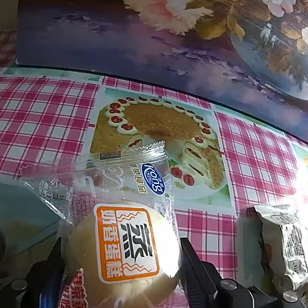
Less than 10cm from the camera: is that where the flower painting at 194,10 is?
no
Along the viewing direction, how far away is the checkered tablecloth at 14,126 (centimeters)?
15.5cm
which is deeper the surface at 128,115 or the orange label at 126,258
the surface at 128,115
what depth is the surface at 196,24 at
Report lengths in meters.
0.199m
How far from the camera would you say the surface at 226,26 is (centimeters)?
19.9cm
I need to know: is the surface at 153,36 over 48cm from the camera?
no
